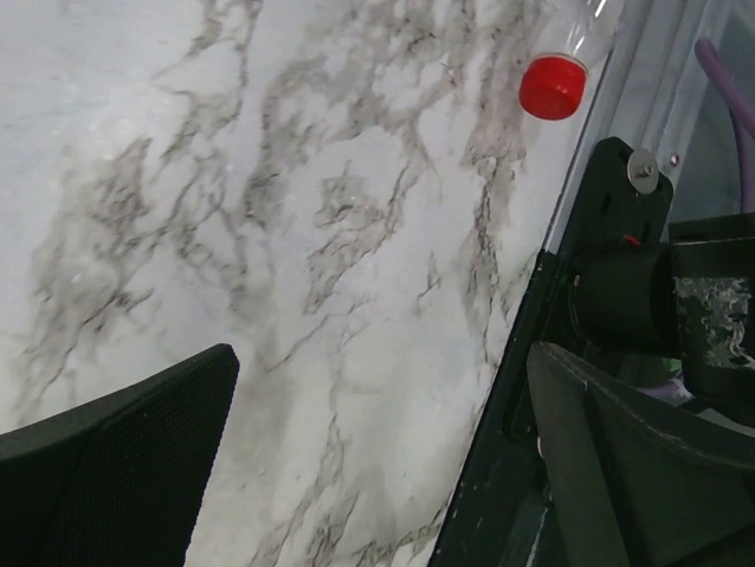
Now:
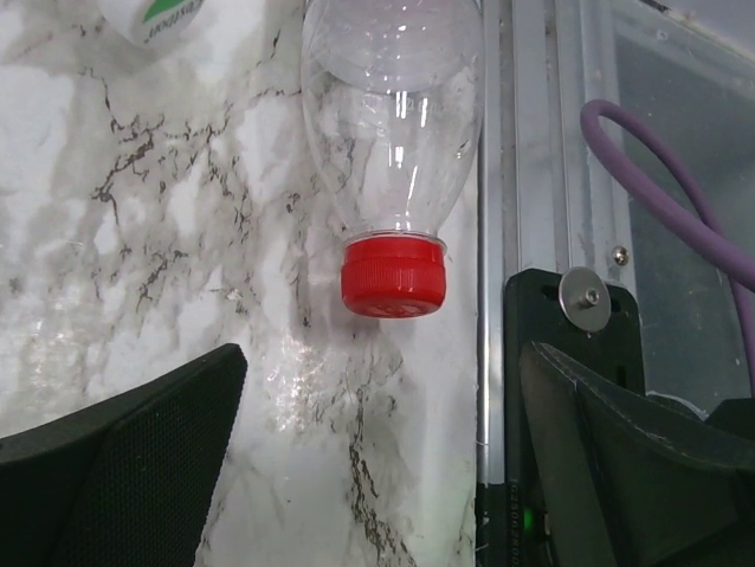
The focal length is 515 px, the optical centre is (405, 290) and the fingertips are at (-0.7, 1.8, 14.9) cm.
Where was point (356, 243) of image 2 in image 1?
[540, 58]
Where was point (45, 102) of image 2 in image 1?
out of view
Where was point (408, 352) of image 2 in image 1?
[531, 149]
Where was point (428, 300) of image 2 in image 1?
[569, 102]
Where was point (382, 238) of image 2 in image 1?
[556, 57]
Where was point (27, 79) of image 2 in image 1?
out of view
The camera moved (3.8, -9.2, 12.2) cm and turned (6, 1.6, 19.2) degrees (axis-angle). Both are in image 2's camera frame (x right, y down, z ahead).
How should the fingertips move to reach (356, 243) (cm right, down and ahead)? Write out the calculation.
Match in image 1: (540, 58)
Lens distortion: small
Without the rotation = (540, 58) rotated by (-6, -1.6, -19.2) degrees = (449, 93)
Parallax in y = 93 - 243 = -150 px
Pixels from centre = 93 - 290 = -197 px
Depth = (focal length · move down - pixels from centre · move ahead) / parallax = (515 · (-9.2) - (-197) · 12.2) / (-150) = (-4738 - (-2403.4)) / (-150) = -2334.6 / (-150) = 15.6 cm
Right of the camera = (x - centre x) · depth / focal length = (356 - 405) · 15.6 / 515 = -1.5 cm
Down from the camera = (y - centre y) · depth / focal length = (243 - 290) · 15.6 / 515 = -1.4 cm
Offset = (right, down, depth) - fingertips = (-1.5, -1.4, 15.6) - (-0.7, 1.8, 14.9) = (-0.8, -3.2, 0.7) cm
If I closed now, would that point be between the fingertips? no
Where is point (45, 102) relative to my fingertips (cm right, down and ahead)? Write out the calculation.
Match in image 1: out of view, so can't triangulate
Depth by eye ≈ 15.8 cm
Right of the camera ≈ -11.2 cm
Down from the camera ≈ -5.9 cm
Offset = (right, down, depth) - fingertips = (-11.2, -5.9, 15.8) - (-0.7, 1.8, 14.9) = (-10.5, -7.7, 0.9) cm
If I closed now, would that point be between the fingertips? no
